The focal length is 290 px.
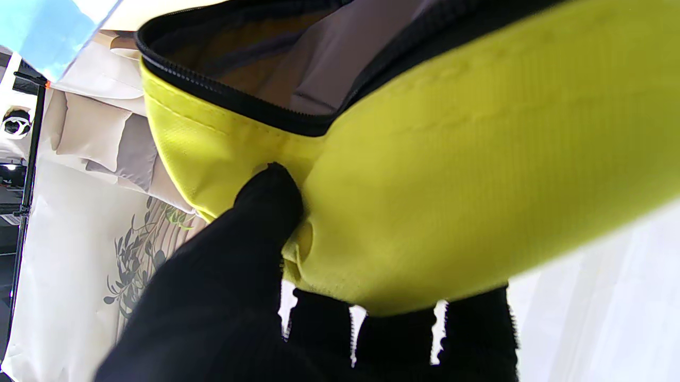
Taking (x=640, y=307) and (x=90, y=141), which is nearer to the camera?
(x=640, y=307)

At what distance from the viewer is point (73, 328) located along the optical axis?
2.284 feet

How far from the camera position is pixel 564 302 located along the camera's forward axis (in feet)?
1.359

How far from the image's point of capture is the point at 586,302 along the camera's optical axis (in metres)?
0.408

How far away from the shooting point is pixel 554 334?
0.413 meters

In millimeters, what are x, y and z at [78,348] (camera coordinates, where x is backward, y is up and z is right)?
(-678, -362, -586)

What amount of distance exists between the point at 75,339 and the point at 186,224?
39.4cm

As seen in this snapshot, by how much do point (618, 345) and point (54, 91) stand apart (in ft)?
4.557

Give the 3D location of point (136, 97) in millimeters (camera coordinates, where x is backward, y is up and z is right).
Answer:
(-818, 281, -536)

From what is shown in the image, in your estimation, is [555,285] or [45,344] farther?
[45,344]

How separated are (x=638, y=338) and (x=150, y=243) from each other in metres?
0.918

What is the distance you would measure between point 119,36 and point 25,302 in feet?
2.487

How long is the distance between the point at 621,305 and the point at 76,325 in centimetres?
107.5

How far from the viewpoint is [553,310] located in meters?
0.416

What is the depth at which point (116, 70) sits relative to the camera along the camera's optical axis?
2.690ft

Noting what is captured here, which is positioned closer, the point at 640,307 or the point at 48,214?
the point at 640,307

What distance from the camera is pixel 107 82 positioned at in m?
0.829

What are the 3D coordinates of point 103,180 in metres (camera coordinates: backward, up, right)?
(-0.807, 0.046, -0.620)

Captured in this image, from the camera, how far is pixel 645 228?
1.303 feet

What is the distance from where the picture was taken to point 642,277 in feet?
1.297

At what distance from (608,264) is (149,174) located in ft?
3.109
